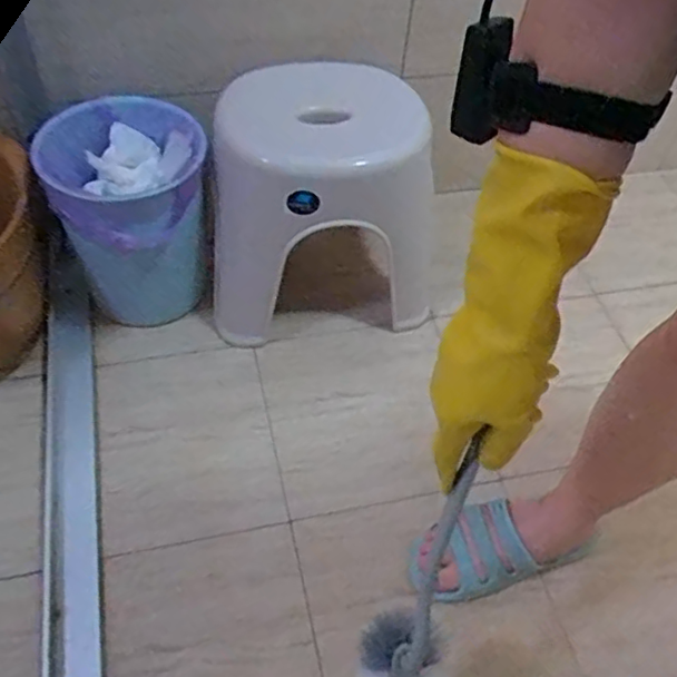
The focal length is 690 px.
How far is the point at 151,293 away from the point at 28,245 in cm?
20.0

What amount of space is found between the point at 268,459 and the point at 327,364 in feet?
0.643

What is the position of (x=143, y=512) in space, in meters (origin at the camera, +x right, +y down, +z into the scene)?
(-0.263, 0.234, 0.927)

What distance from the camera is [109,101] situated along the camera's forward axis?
1.088 metres

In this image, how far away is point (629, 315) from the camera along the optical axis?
1216 mm

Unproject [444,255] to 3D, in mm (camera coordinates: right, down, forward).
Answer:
(178, -139, 1157)

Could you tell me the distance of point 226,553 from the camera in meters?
0.894

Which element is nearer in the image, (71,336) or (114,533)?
(114,533)

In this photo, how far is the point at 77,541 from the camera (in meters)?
0.895

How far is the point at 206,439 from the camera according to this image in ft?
3.284

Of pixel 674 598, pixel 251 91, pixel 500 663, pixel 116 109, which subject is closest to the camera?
pixel 500 663

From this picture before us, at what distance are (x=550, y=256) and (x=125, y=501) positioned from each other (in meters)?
0.730

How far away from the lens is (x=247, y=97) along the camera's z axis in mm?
1005

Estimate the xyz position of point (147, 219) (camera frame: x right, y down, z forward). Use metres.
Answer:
(-0.267, -0.166, 0.966)

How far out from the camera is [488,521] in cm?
85.1

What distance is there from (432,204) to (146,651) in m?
0.741

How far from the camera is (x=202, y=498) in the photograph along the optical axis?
3.098 ft

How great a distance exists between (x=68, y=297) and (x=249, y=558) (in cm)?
47.4

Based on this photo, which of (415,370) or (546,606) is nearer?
(546,606)

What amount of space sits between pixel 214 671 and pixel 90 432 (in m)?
0.386

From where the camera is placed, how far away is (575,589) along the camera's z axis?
88.0cm

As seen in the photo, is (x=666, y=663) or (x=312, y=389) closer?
(x=666, y=663)

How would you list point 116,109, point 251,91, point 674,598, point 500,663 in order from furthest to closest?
point 116,109 > point 251,91 > point 674,598 > point 500,663
